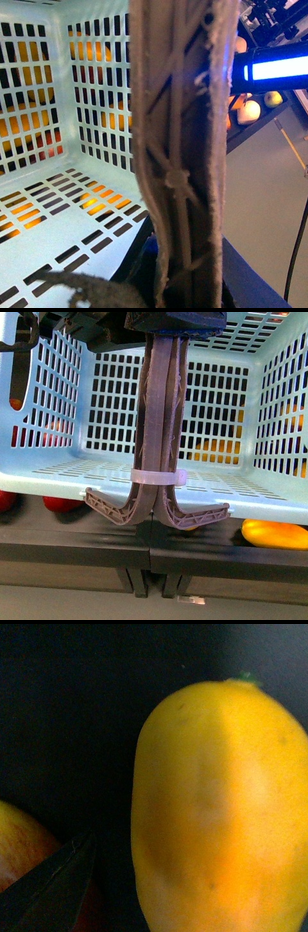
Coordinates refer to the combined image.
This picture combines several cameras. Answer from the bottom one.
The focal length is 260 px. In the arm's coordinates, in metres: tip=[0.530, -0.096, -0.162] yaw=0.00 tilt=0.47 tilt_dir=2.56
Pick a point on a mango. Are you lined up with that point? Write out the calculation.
Mango: at (230, 810)
Going straight down, the gripper lands at: (199, 838)
Gap right in the picture ≈ 0.017 m
Gap up in the picture ≈ 0.026 m
Picture right, in the arm's axes = (cos(yaw), sin(yaw)) = (cos(0.00), sin(0.00)) = (1.000, 0.000)
Picture up, in the arm's axes = (-sin(yaw), cos(yaw)) = (0.000, 1.000)
Move = gap right · picture right + gap up · picture up = 0.017 · (1.000, 0.000) + 0.026 · (0.000, 1.000) = (0.017, 0.026) m
New position = tip + move = (0.530, -0.096) + (0.017, 0.026) = (0.547, -0.070) m
Length of the move = √(0.017² + 0.026²) = 0.031 m
Lined up (within 0.02 m)? 0.031 ≥ 0.02, so no
